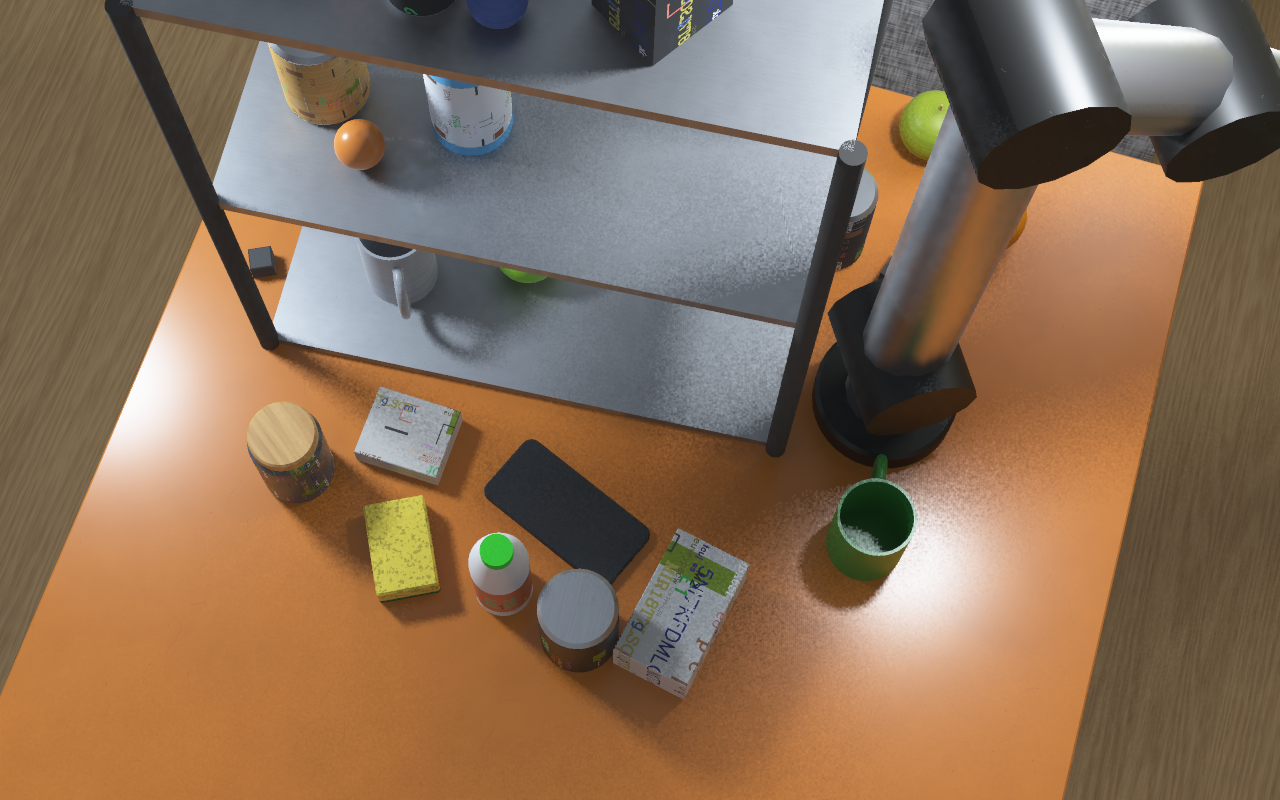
Query: Depth reading at the sponge seen at (401, 549)? Tell me briefly.
Result: That's 181 cm.
Query: Is the distance from the camera to the spot at pixel (799, 54) greater than the distance to the can seen at (578, 620)? Answer yes or no.
Result: no
Query: Of the phone seen at (566, 511) and the spot at pixel (235, 73), which one is farther from the camera? Tell me briefly.
Result: The spot at pixel (235, 73) is farther.
Query: Tell me how far into the scene the spot at pixel (690, 311) sits, measured from the camera. Tell me briefly.
Result: Depth: 192 cm.
